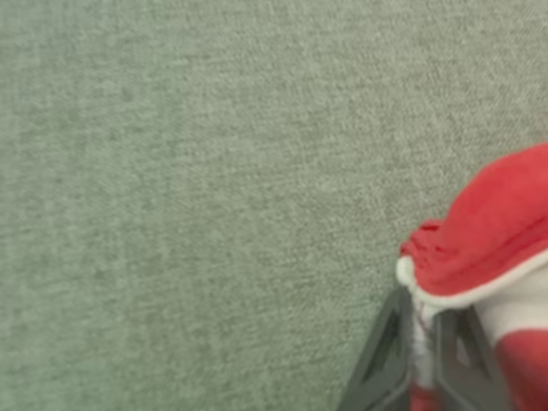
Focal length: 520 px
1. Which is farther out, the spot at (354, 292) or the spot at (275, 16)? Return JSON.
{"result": "spot at (275, 16)"}
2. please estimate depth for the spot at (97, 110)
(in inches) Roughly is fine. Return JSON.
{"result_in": 5}
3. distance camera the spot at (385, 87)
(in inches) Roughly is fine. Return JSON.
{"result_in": 5}
